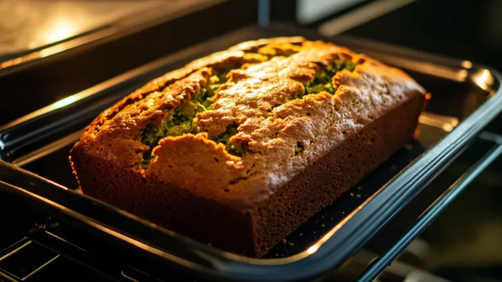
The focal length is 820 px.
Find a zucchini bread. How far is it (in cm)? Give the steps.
Location: (248, 140)
Endpoints: (80, 180), (423, 97)
Size in the image = √((423 − 80)² + (180 − 97)²) = 353 px
Physical size ≈ 20.5 cm
Depth = focal length × physical size ÷ size in the image = 820 × 20.5 ÷ 353 = 47.6 cm
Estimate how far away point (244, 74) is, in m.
0.516
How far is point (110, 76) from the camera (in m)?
0.593
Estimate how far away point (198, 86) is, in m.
0.505
